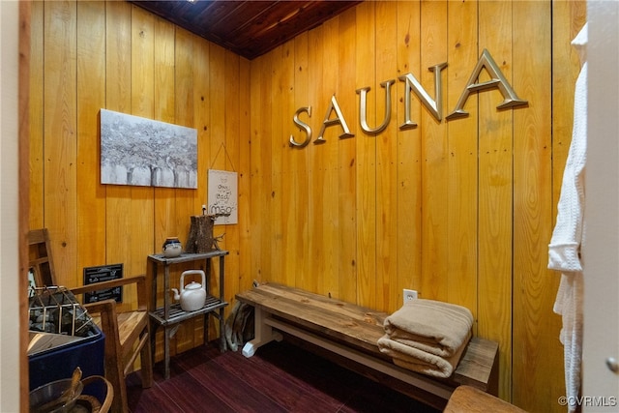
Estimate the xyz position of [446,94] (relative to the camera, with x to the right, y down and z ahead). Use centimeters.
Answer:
(75, -62, 139)

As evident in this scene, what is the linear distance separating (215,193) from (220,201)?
0.08 meters

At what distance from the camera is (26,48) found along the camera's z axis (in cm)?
46

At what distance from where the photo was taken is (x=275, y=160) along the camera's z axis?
2.21m

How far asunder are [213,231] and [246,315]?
768 millimetres

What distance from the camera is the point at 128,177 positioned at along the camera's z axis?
1679 millimetres

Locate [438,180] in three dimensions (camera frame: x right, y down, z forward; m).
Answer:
(0.72, -0.15, 1.42)

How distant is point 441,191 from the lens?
1.42 meters

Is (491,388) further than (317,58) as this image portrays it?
No

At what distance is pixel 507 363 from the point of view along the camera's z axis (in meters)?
1.24

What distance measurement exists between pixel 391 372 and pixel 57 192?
7.02 ft

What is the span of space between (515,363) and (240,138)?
2383 millimetres

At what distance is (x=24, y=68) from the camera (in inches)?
18.0

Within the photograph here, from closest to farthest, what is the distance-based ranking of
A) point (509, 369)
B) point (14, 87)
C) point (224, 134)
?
point (14, 87)
point (509, 369)
point (224, 134)

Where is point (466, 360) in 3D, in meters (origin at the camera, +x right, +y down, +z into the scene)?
(0.69, 0.68, 1.12)

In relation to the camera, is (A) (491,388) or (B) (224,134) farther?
(B) (224,134)

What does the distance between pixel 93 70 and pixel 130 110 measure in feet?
0.90

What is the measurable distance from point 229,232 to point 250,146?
2.69 feet

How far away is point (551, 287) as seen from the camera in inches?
44.7

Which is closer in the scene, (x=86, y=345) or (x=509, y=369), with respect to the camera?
(x=86, y=345)

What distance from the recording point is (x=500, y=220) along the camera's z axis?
1255mm

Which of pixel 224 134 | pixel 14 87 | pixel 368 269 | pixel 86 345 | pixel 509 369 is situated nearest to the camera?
pixel 14 87

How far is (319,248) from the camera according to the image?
6.35 feet
